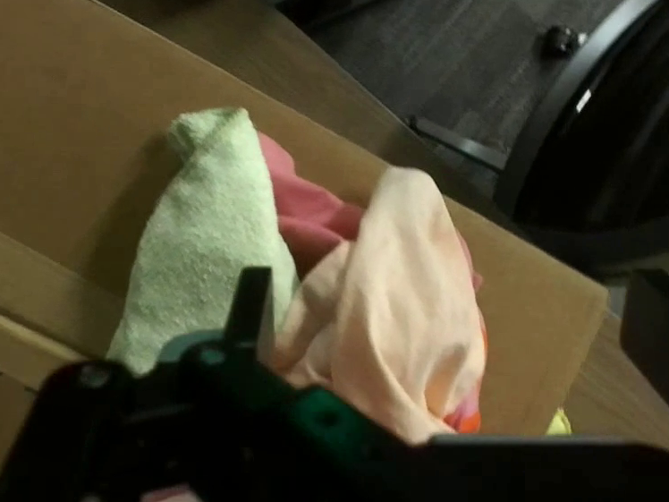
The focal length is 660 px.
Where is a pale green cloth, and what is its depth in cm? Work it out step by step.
Pixel: (211, 235)
Edges: (144, 229), (295, 269)
Size in pixels = √((295 - 144)² + (269 - 229)²) = 156 px
Actual size ≈ 7.8 cm
Depth = focal length · actual size / size in pixels = 660 · 7.8 / 156 = 33.0 cm
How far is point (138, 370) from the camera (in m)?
0.331
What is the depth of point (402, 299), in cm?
30.7
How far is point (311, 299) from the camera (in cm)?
31.3
